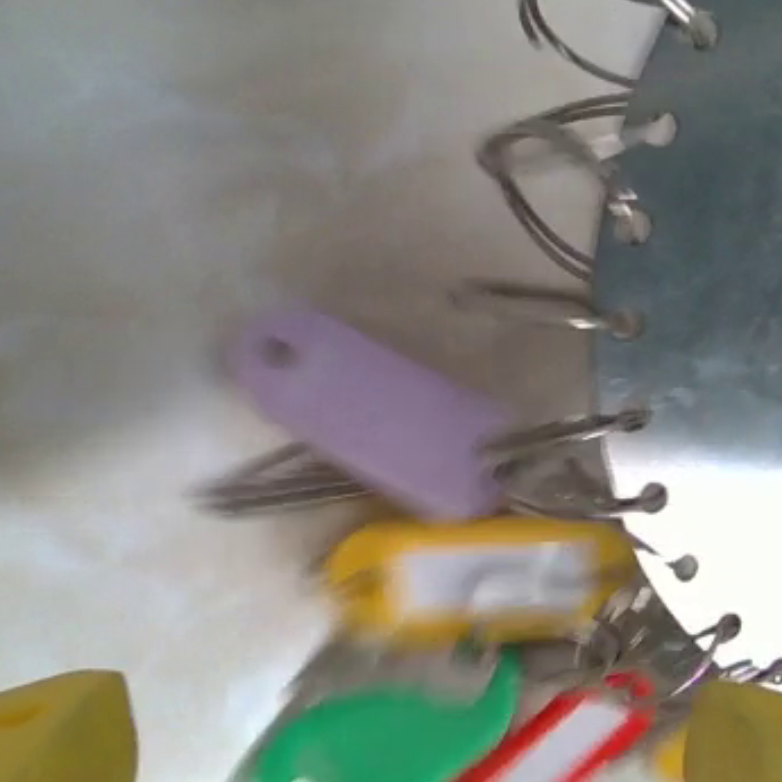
Q1. Drawing a vertical line through the yellow-tagged key located at <513, 579>, how many of the purple-tagged key located at <386, 420> and the yellow-tagged key located at <513, 579> lie strictly to its right in the picture: one or none?
A1. none

Q2. If I put my fingers on the left side of the yellow-tagged key located at <513, 579>, from the camera's view, are they between the yellow-tagged key located at <513, 579> and the purple-tagged key located at <386, 420>?
A2. yes

